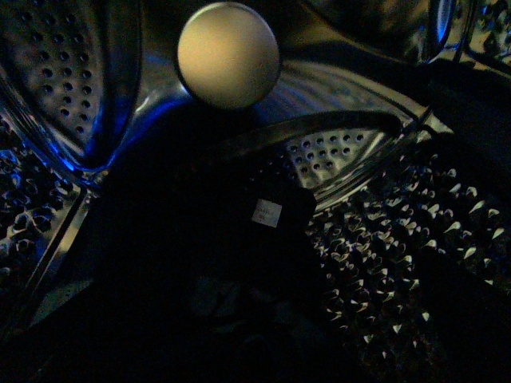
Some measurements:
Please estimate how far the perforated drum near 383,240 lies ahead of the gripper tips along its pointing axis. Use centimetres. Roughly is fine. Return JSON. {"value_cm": 23}
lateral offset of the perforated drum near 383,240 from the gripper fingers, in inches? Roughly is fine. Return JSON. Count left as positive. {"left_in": -6}
